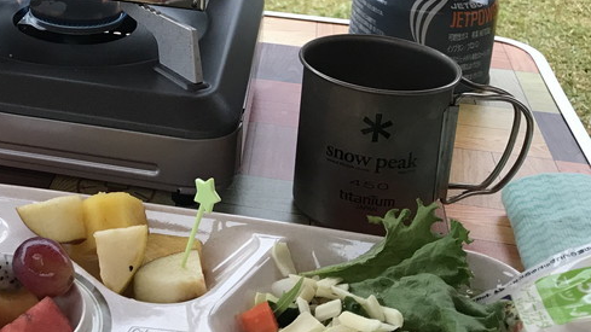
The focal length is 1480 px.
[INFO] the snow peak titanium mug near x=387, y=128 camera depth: 0.719 m.
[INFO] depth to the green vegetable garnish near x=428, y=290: 0.652 m.
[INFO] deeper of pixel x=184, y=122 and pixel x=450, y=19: Pixel x=450, y=19.
